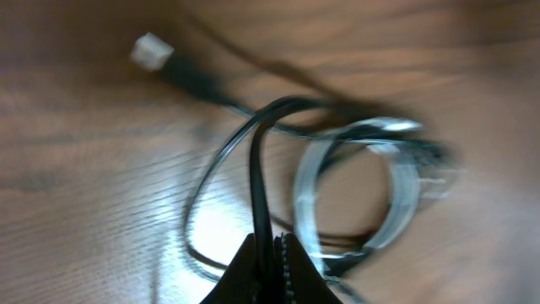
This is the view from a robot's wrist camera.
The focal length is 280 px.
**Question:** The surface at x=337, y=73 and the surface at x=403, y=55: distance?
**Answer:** 5.4 centimeters

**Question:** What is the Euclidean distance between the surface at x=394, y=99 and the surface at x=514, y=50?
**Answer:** 12.9 centimeters

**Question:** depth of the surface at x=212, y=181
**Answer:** 16.0 centimeters

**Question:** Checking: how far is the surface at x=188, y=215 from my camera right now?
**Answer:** 16.0 centimeters

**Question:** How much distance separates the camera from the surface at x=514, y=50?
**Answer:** 22.6 centimeters

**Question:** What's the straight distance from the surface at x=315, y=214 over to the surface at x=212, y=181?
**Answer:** 7.8 centimeters

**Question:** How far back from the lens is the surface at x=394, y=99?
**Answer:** 19.3 centimeters

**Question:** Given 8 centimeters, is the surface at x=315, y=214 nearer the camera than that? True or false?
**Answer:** False

